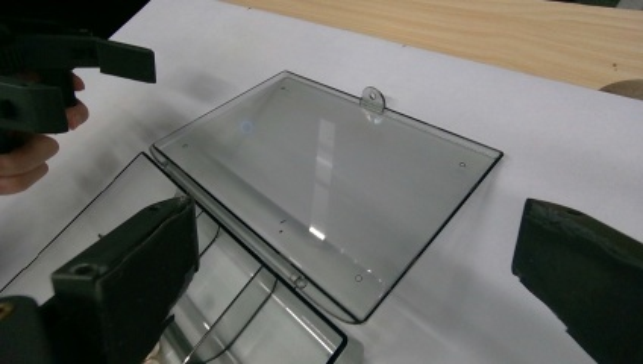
Q1. Okay, the lid @ <326, 182> versus the surface at <384, 25>: which one's closer to the camera?
A1. The lid @ <326, 182>

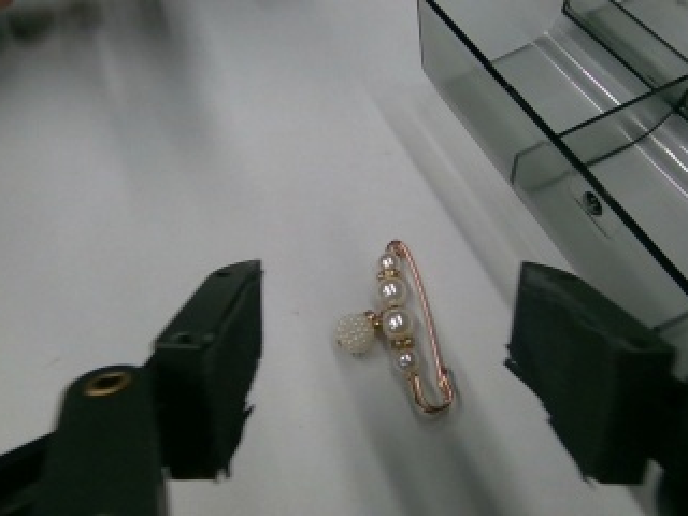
Q2. Okay, the surface at <203, 33> versus the surface at <416, 207>: which one's closer to the camera?
A2. The surface at <416, 207>

